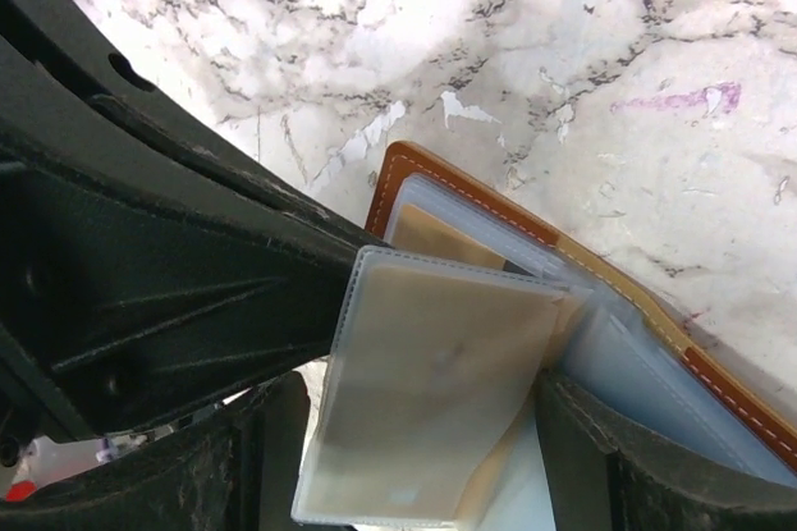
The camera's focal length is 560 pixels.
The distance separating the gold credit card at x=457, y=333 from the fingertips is 2.8 centimetres.
